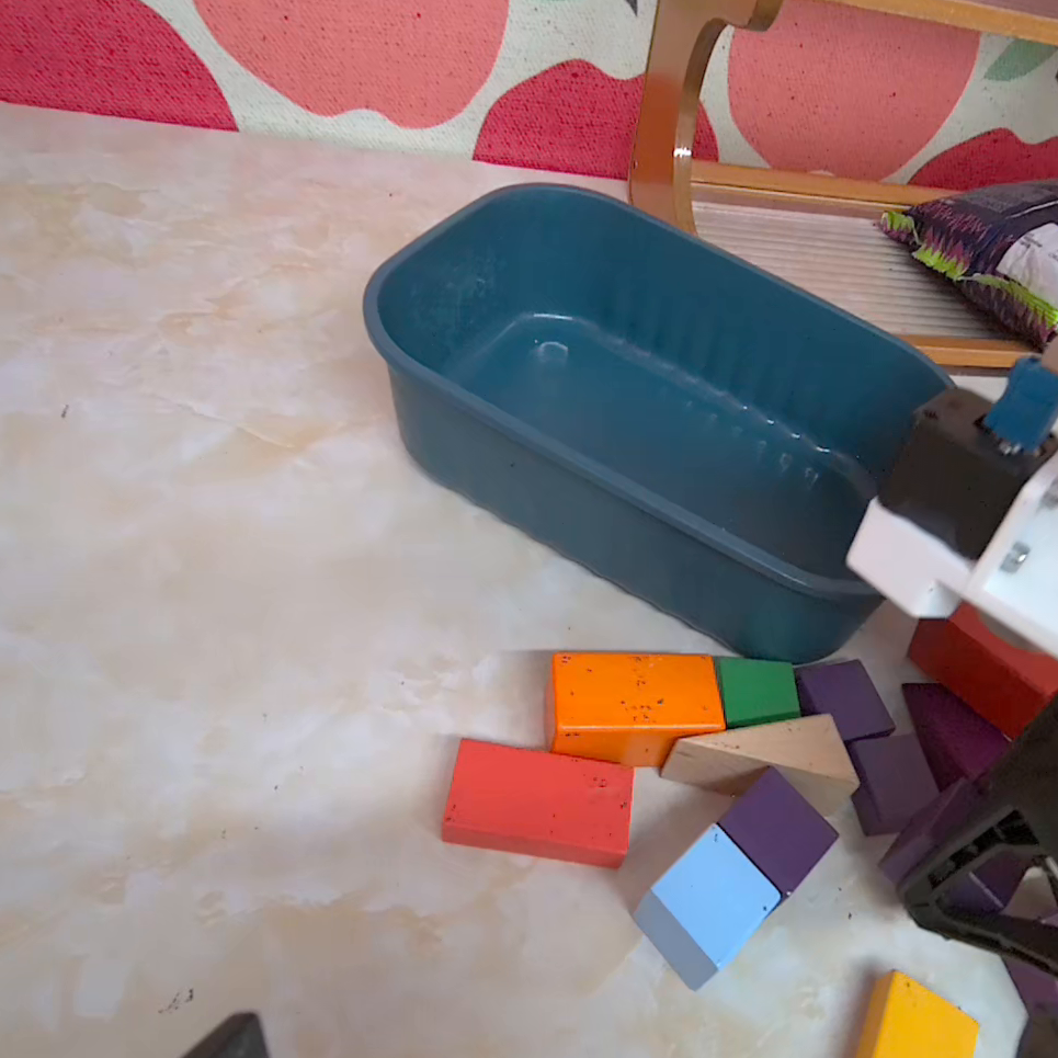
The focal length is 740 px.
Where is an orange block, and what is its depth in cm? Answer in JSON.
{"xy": [628, 701], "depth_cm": 25.1}
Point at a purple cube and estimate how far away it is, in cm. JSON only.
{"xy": [774, 823], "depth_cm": 23.7}
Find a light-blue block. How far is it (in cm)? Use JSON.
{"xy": [708, 901], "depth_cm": 21.8}
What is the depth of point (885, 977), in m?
0.236
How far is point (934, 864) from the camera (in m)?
0.221
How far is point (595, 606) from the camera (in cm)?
30.5
